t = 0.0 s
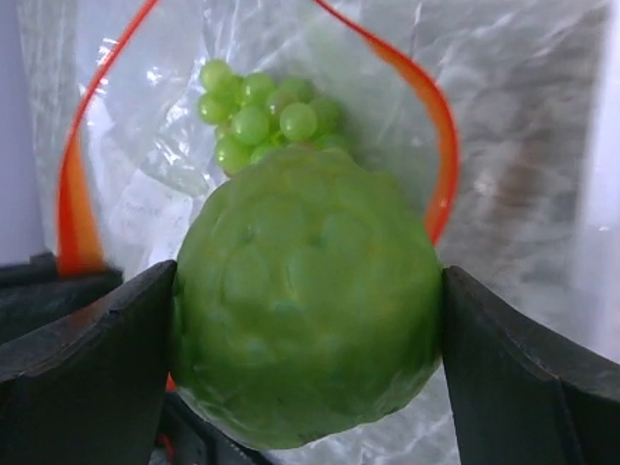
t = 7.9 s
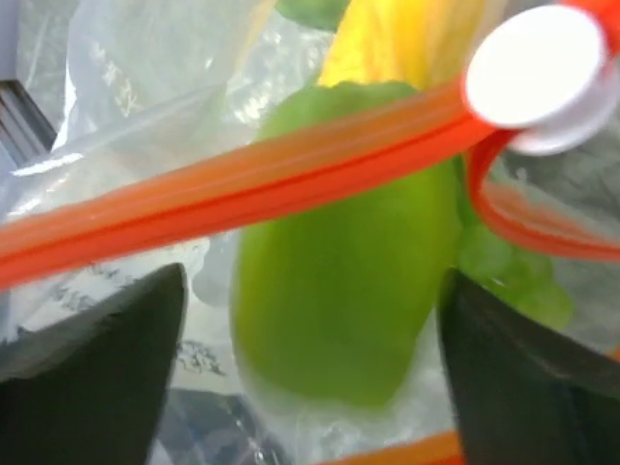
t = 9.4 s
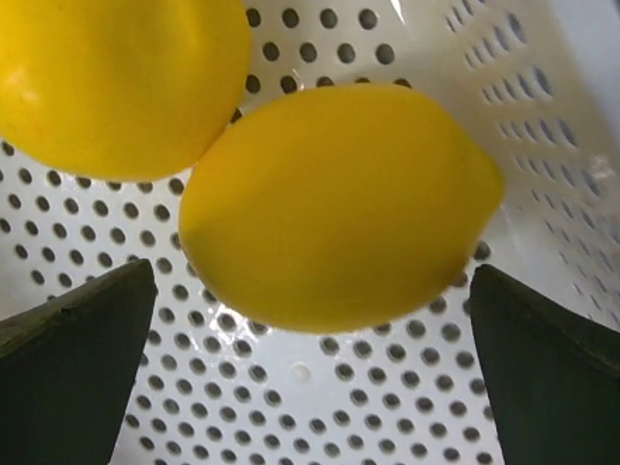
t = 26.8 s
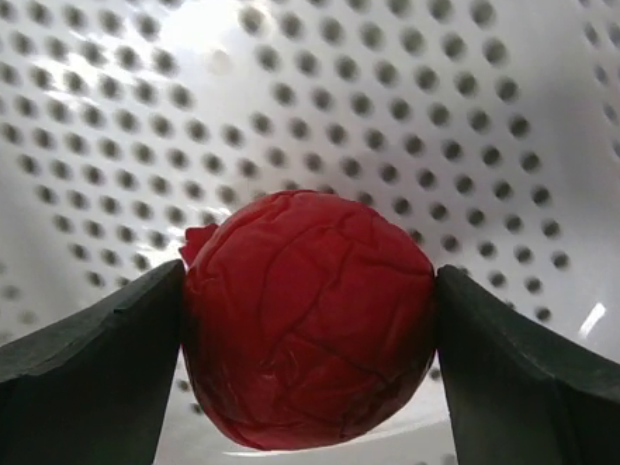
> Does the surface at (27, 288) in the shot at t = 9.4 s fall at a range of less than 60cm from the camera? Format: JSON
{"value": true}
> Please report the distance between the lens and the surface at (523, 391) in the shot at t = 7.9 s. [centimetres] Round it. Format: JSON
{"value_cm": 8}
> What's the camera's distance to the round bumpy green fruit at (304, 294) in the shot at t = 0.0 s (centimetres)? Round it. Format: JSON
{"value_cm": 11}
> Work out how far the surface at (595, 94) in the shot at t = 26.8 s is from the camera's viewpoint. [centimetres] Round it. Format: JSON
{"value_cm": 15}
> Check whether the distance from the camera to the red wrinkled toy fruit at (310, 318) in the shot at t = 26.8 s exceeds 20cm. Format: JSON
{"value": false}
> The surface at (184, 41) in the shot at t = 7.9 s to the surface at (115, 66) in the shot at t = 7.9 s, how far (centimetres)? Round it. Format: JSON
{"value_cm": 10}
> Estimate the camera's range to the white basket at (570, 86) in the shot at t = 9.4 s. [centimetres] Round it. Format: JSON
{"value_cm": 9}
